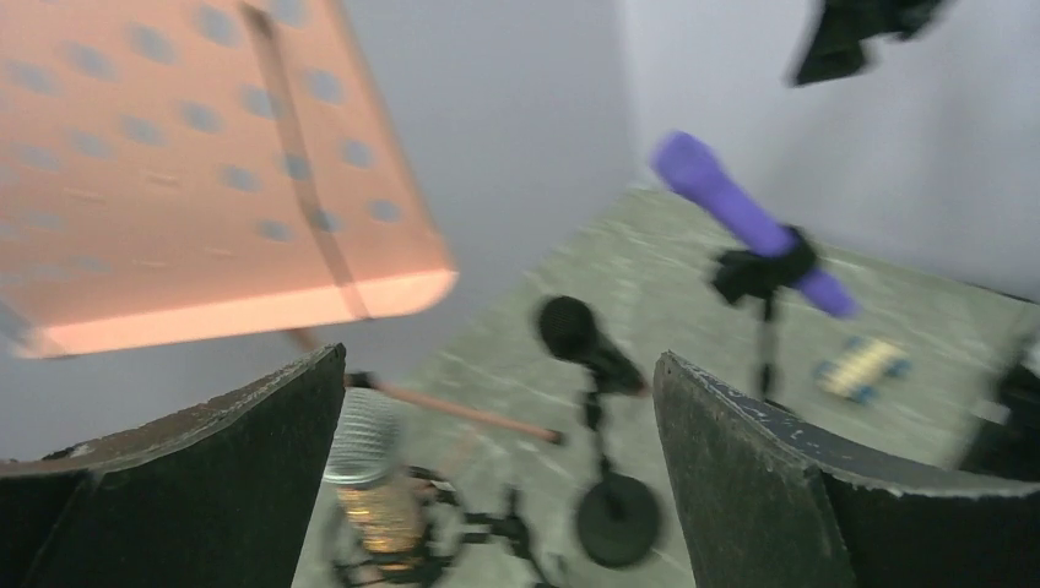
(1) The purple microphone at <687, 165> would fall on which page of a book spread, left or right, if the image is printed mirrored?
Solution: left
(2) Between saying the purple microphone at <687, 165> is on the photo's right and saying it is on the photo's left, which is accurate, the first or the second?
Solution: the first
